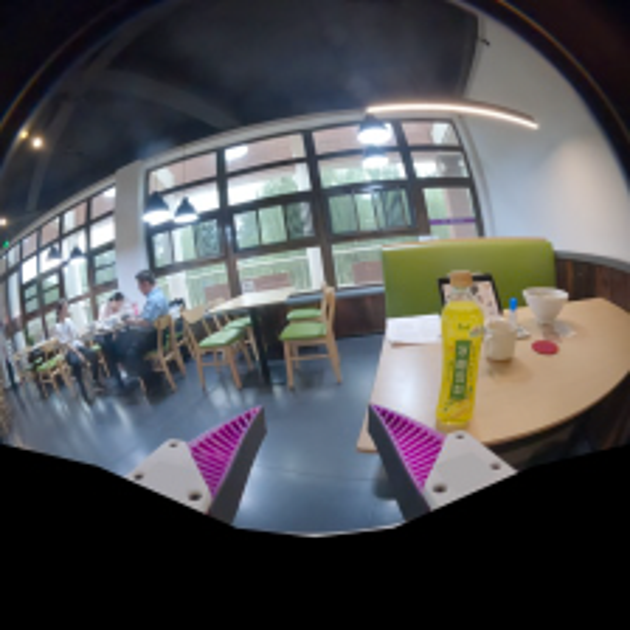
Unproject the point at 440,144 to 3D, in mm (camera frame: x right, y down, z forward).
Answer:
(1821, -2487, 2603)

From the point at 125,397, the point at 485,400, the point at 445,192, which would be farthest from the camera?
the point at 445,192

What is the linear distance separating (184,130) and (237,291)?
2.59 m

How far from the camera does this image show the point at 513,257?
114.2 cm

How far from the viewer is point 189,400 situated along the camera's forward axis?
2007 mm

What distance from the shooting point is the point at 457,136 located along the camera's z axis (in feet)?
8.03

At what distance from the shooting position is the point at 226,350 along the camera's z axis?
87.62 inches

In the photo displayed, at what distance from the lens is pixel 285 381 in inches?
90.20

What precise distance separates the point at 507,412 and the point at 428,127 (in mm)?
3983

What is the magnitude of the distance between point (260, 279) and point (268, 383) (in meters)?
1.72

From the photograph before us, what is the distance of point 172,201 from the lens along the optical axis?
10.134 feet

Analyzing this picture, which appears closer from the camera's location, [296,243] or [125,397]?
[125,397]

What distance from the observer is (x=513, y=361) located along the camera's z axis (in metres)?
0.44

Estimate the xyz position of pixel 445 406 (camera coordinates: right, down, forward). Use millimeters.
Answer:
(200, 144, 323)

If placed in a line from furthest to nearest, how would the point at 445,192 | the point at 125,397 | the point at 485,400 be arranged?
the point at 445,192, the point at 125,397, the point at 485,400

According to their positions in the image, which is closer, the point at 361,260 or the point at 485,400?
the point at 485,400

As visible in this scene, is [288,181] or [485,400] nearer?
[485,400]

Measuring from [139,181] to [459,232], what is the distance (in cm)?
467.2

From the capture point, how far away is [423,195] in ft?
9.48

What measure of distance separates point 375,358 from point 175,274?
3130mm

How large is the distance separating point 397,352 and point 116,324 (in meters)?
2.75

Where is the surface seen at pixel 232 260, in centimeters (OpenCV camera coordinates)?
(-121.6, -77.0, 334.0)

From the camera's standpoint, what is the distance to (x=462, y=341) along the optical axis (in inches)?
11.69
